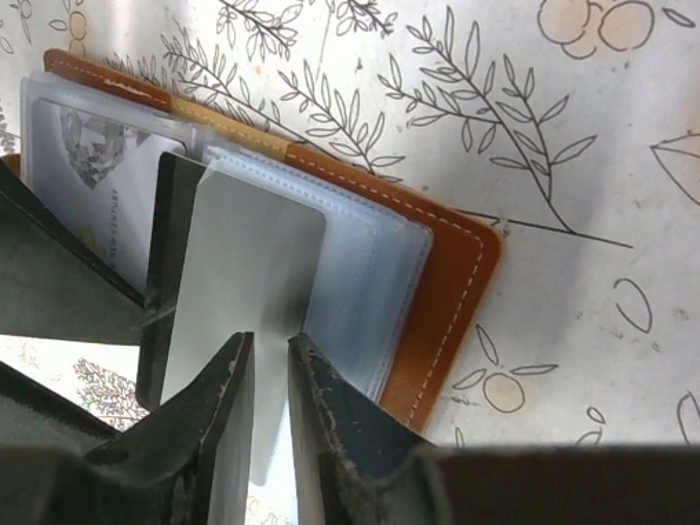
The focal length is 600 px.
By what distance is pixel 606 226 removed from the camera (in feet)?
0.384

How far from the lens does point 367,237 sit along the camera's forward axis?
140 mm

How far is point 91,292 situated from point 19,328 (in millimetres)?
29

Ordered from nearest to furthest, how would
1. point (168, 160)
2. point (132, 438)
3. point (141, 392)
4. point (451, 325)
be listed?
point (132, 438) → point (451, 325) → point (168, 160) → point (141, 392)

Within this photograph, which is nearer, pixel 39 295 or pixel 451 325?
pixel 451 325

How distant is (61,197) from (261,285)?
0.075 meters

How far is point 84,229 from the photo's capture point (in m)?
0.178

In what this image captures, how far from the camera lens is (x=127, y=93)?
0.579ft

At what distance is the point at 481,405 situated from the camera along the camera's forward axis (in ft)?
0.459

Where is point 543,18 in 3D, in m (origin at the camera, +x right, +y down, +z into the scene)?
(0.035, -0.045, 0.114)

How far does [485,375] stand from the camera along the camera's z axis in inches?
5.41

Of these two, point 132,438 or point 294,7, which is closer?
point 132,438

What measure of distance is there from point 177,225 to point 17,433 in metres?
0.067

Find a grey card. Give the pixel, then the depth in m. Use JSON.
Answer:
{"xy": [256, 266], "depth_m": 0.154}

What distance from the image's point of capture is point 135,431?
0.271 ft

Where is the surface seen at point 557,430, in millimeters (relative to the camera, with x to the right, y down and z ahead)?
(43, 36, 132)

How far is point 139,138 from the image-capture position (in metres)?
0.163

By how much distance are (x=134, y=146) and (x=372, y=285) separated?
0.080 meters
